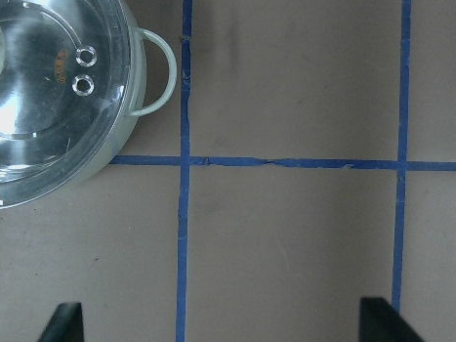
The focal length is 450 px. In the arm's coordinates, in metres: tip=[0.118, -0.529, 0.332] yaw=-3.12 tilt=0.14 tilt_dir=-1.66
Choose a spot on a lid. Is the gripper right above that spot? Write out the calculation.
Lid: at (18, 106)
Going straight down, the gripper lands at: (192, 209)
Offset right in the picture ≈ -0.154 m
Offset up in the picture ≈ 0.103 m
Picture right, in the arm's axes = (cos(yaw), sin(yaw)) = (cos(-3.12), sin(-3.12)) = (-1.000, -0.022)
Picture up, in the arm's axes = (-sin(yaw), cos(yaw)) = (0.022, -1.000)
Move = offset right · picture right + offset up · picture up = -0.154 · (-1.000, -0.022) + 0.103 · (0.022, -1.000) = (0.156, -0.100) m
New position = tip + move = (0.118, -0.529) + (0.156, -0.100) = (0.274, -0.629) m
Distance to move = √(0.156² + (-0.100)²) = 0.185 m
Lined up (within 0.02 m)? 0.185 ≥ 0.02, so no
